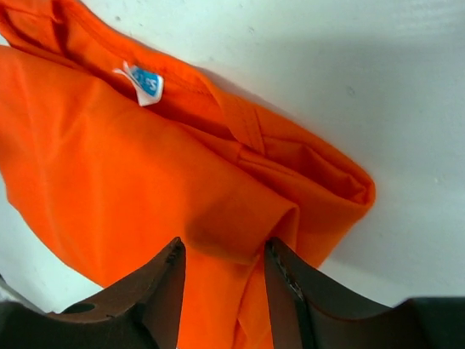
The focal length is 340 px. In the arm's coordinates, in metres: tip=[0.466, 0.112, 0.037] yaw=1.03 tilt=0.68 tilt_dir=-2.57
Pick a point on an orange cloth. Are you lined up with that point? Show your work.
Orange cloth: at (110, 176)
Where the gripper would land if lowered straight down: (231, 236)
Offset right in the picture ≈ -0.077 m
Offset up in the picture ≈ 0.008 m
Picture right, in the arm's axes = (cos(yaw), sin(yaw)) = (cos(1.03), sin(1.03)) = (0.515, 0.857)
Picture up, in the arm's axes = (-sin(yaw), cos(yaw)) = (-0.857, 0.515)
Move = offset right × picture right + offset up × picture up = -0.077 × (0.515, 0.857) + 0.008 × (-0.857, 0.515) = (-0.047, -0.062) m
Target = tip + move = (0.466, 0.112) + (-0.047, -0.062) = (0.419, 0.050) m
Distance to move = √((-0.047)² + (-0.062)²) = 0.078 m
Lined up (within 0.02 m)? 0.078 ≥ 0.02, so no
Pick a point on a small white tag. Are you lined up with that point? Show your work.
Small white tag: at (147, 82)
Where the gripper would land if lowered straight down: (231, 236)
Offset right in the picture ≈ -0.078 m
Offset up in the picture ≈ 0.051 m
Picture right, in the arm's axes = (cos(yaw), sin(yaw)) = (cos(1.03), sin(1.03)) = (0.515, 0.857)
Picture up, in the arm's axes = (-sin(yaw), cos(yaw)) = (-0.857, 0.515)
Move = offset right × picture right + offset up × picture up = -0.078 × (0.515, 0.857) + 0.051 × (-0.857, 0.515) = (-0.084, -0.041) m
Target = tip + move = (0.466, 0.112) + (-0.084, -0.041) = (0.382, 0.071) m
Distance to move = √((-0.084)² + (-0.041)²) = 0.093 m
Lined up (within 0.02 m)? 0.093 ≥ 0.02, so no
